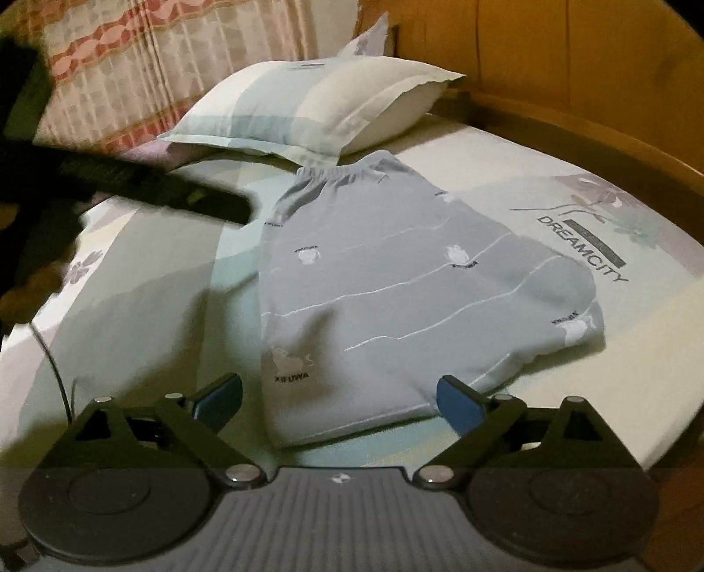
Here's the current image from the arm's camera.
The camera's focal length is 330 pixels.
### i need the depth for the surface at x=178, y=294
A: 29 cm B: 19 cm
A

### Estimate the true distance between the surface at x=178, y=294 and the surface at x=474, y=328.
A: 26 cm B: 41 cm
A

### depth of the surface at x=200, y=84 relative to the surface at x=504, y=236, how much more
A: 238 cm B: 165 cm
B

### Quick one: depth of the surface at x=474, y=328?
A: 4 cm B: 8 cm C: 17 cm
C

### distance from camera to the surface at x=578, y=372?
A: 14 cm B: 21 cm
A

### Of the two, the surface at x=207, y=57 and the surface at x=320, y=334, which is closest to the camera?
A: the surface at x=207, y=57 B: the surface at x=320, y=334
B

